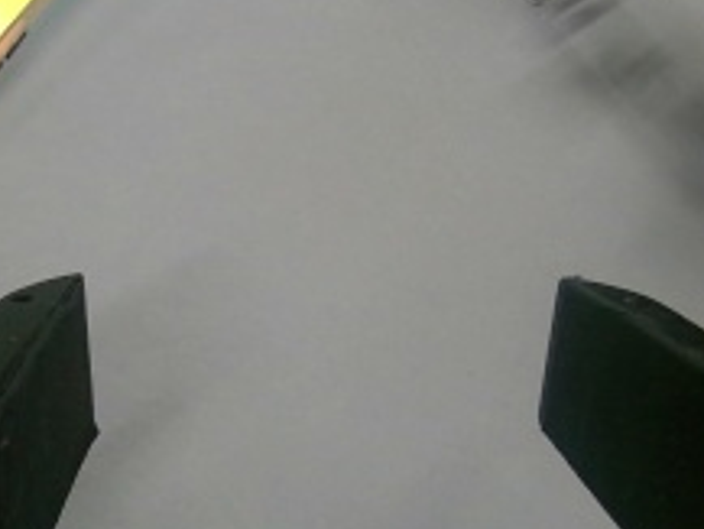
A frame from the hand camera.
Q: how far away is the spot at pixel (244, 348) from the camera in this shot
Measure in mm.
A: 173 mm
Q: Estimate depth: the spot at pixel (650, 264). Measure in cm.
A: 30.4 cm
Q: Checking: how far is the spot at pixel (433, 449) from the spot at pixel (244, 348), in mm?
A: 58 mm
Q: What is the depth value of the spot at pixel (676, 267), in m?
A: 0.315 m
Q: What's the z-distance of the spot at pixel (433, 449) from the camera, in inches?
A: 7.5 in
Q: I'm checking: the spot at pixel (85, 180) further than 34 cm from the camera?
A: nope
